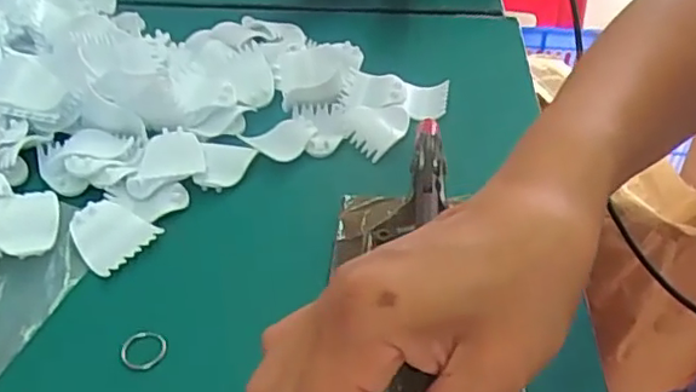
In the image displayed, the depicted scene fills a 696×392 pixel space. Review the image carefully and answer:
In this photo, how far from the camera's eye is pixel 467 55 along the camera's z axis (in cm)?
58.1

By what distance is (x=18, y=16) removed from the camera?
50.3cm

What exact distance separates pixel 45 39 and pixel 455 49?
0.308 metres

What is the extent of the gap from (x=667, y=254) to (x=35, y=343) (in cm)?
49.2

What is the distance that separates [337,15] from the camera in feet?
1.883

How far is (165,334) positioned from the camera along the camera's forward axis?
35.0 cm

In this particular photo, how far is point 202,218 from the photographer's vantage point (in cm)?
40.4

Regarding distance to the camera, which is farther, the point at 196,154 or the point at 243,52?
the point at 243,52

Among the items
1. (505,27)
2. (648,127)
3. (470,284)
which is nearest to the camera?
(470,284)

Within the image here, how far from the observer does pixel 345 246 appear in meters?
0.379

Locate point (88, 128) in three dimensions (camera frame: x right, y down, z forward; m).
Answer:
(-0.162, -0.042, 0.449)

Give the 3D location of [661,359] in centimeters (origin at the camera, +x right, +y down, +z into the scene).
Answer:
(33.0, 17.3, 70.4)

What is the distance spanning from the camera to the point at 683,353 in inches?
27.38

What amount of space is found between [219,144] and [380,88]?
0.377 feet

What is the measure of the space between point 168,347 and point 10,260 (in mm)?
101

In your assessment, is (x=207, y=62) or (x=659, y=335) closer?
(x=207, y=62)

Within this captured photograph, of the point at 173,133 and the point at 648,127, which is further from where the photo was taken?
the point at 173,133

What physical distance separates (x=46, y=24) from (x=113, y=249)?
20.8cm

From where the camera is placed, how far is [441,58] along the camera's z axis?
0.580 metres

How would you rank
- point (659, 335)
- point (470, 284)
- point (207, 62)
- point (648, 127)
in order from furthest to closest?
point (659, 335) → point (207, 62) → point (648, 127) → point (470, 284)

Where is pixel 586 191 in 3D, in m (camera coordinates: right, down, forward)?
(0.080, -0.001, 0.228)

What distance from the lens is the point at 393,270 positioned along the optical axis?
0.207 m

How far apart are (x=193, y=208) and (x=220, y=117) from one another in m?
0.073
